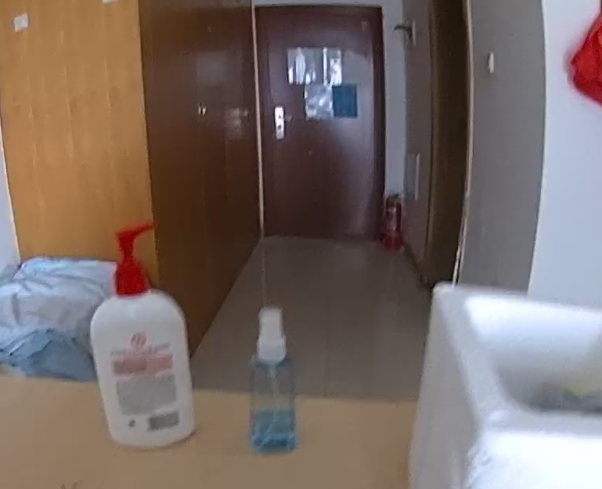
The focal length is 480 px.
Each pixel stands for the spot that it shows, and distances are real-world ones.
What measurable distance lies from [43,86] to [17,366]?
3.271 ft

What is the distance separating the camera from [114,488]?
33.5 centimetres

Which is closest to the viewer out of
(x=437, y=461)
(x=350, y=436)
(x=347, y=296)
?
(x=437, y=461)

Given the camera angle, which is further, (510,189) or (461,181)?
(461,181)

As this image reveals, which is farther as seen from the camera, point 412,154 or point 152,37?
point 412,154

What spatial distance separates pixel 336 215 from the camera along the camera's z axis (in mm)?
4101

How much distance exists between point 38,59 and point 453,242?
7.484 ft

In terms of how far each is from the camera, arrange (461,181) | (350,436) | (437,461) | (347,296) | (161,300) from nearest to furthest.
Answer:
(437,461)
(161,300)
(350,436)
(461,181)
(347,296)

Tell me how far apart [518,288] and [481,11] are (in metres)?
1.19

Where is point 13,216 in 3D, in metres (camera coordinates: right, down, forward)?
(-1.085, -0.161, 1.619)

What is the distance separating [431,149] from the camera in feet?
9.47

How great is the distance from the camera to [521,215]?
5.093ft

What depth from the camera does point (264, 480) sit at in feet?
1.18

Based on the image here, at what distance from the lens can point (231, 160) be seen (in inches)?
115.34

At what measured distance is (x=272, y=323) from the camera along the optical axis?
1.241 feet

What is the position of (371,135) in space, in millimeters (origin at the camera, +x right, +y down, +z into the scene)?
(597, -921, 3927)

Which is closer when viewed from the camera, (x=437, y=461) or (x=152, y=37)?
(x=437, y=461)

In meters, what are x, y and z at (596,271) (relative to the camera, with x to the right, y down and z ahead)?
(1.015, 0.023, 1.421)

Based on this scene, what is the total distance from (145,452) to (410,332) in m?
2.13

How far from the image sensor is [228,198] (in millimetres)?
2829

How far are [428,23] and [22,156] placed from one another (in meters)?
2.44

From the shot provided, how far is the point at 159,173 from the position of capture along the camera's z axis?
1.65m

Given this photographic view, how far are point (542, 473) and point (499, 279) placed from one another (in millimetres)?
1682
